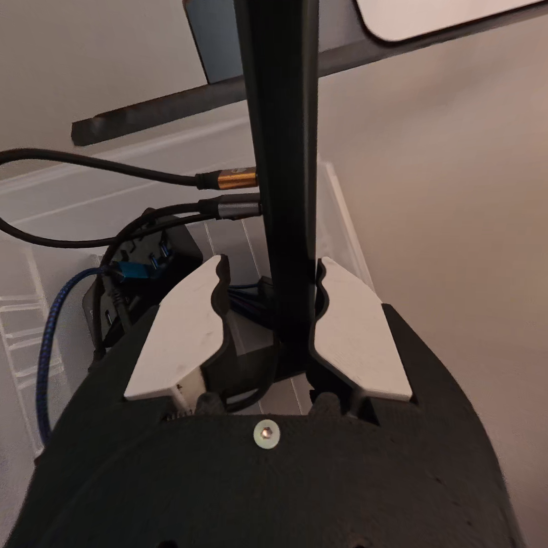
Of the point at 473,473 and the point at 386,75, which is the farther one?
the point at 386,75

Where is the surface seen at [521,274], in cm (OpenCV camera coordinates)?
(24.3, 0.1, 22.5)

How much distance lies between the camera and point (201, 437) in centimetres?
4.9

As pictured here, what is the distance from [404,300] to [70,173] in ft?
0.89

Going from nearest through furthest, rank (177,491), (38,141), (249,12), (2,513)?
(177,491) → (249,12) → (2,513) → (38,141)

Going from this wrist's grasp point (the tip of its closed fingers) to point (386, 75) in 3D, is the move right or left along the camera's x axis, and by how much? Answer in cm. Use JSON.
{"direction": "right", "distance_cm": 11.3}

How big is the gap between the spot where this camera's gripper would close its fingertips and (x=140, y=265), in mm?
87

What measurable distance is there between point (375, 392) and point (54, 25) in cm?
39.5

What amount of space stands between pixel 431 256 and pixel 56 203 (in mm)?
301

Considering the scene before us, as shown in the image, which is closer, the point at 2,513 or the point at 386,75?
the point at 2,513

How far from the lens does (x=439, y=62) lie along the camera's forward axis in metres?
0.23

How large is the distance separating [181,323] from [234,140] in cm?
20.2

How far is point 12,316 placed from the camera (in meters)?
0.14

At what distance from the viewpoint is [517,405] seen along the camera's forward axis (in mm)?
219

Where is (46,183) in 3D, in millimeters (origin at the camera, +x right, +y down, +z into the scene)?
(-127, -50, 128)

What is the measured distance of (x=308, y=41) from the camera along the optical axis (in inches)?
2.74

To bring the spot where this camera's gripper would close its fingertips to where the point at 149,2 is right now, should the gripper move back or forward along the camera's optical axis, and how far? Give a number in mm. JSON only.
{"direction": "forward", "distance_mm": 82}

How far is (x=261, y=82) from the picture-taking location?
75 millimetres

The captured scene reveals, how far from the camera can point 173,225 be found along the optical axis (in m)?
0.15

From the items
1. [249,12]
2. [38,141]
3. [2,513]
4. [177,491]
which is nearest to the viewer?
[177,491]

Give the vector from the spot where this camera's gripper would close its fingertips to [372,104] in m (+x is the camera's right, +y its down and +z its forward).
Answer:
(0.098, -0.160, 0.085)

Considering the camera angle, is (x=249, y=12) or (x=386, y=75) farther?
(x=386, y=75)

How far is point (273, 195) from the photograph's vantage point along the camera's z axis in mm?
97

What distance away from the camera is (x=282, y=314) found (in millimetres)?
132

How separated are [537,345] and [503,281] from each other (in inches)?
2.71

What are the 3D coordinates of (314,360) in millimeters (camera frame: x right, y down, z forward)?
(13, 27, 71)

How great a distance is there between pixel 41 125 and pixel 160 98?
0.373 ft
